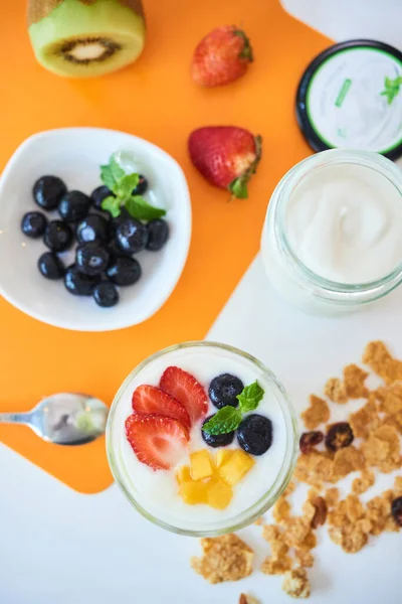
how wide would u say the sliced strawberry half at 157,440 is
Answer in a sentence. The sliced strawberry half at 157,440 is roughly 2.8 centimeters across.
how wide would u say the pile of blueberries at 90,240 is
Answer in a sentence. The pile of blueberries at 90,240 is roughly 6.5 centimeters across.
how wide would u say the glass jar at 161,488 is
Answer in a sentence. The glass jar at 161,488 is roughly 8.5 centimeters across.
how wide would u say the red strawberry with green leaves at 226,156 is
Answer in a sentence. The red strawberry with green leaves at 226,156 is roughly 3.6 centimeters across.
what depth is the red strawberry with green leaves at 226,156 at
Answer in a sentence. Measured from the camera, the red strawberry with green leaves at 226,156 is 50.4 centimeters away.
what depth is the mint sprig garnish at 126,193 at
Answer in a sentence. The mint sprig garnish at 126,193 has a depth from the camera of 49.3 centimeters.
